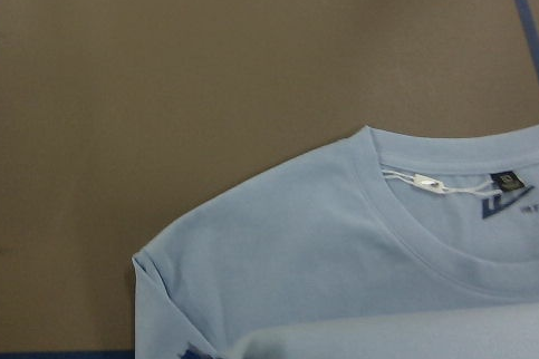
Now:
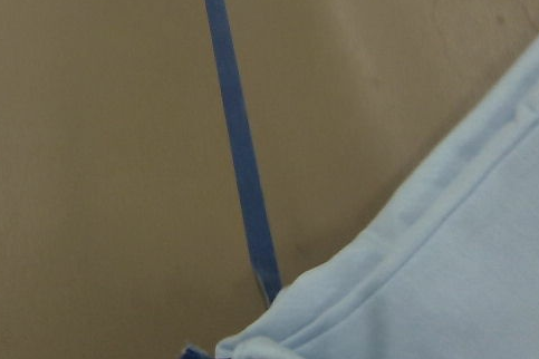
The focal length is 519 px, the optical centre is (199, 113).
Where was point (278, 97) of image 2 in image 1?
out of view
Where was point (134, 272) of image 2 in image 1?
out of view
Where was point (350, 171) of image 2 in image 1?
[43, 7]
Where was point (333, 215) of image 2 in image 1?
[25, 27]
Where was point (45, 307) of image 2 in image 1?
out of view
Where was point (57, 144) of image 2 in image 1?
out of view
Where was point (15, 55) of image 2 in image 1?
out of view
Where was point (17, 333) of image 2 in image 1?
out of view
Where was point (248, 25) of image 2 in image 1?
out of view
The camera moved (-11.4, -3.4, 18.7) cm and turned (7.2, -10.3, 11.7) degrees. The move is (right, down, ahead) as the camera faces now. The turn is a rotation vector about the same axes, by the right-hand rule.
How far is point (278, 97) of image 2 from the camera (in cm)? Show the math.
Same point in image 1: out of view, so can't triangulate
Depth ~ 23.5 cm
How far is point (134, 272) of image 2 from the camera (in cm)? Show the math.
Same point in image 1: out of view, so can't triangulate
Depth ~ 21.5 cm
